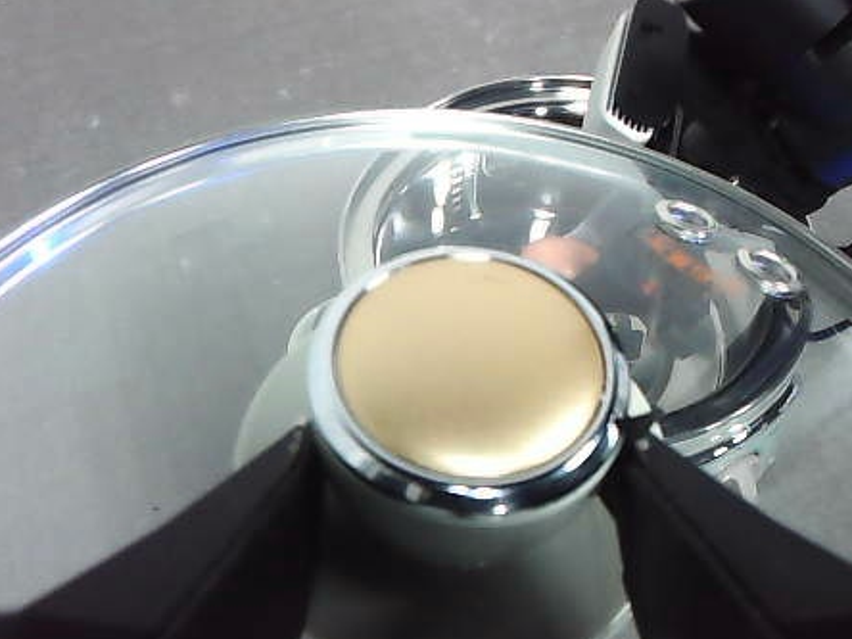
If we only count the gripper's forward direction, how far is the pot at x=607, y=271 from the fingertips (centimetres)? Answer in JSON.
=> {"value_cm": 8.7}
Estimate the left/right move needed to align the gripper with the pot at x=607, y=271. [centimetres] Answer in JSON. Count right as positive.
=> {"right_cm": 3.5}
